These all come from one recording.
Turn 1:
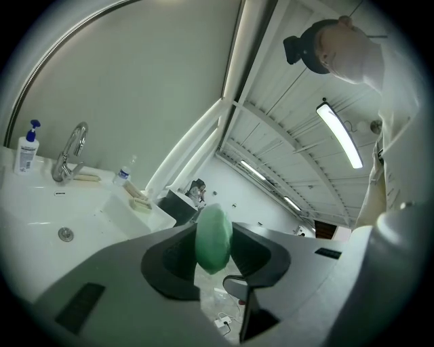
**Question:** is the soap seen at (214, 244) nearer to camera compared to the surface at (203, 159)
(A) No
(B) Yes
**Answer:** (B) Yes

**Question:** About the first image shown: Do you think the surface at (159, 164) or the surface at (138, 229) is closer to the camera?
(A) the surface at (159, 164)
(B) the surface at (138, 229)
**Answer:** (B) the surface at (138, 229)

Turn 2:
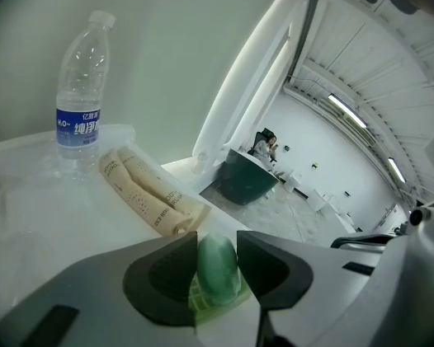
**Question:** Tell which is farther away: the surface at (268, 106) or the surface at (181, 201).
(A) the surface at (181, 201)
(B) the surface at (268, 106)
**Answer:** (B) the surface at (268, 106)

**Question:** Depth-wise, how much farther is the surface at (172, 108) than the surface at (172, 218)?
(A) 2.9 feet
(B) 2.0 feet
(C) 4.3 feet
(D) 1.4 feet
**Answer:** (D) 1.4 feet

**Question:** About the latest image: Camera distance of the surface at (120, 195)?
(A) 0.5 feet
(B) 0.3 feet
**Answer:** (A) 0.5 feet

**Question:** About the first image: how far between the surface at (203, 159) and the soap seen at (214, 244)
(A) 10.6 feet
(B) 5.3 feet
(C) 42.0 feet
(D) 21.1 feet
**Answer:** (A) 10.6 feet

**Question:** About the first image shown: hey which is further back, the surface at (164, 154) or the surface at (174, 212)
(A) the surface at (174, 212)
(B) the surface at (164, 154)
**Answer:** (A) the surface at (174, 212)

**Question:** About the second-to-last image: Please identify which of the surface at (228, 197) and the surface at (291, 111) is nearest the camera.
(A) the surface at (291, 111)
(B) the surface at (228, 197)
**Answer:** (A) the surface at (291, 111)

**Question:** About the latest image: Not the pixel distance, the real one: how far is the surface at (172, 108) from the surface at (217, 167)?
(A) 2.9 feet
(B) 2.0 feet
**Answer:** (A) 2.9 feet

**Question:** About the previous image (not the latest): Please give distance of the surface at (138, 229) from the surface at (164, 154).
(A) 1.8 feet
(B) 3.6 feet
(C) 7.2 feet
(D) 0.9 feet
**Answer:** (B) 3.6 feet

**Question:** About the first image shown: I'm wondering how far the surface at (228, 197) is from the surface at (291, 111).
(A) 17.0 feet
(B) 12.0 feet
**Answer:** (B) 12.0 feet

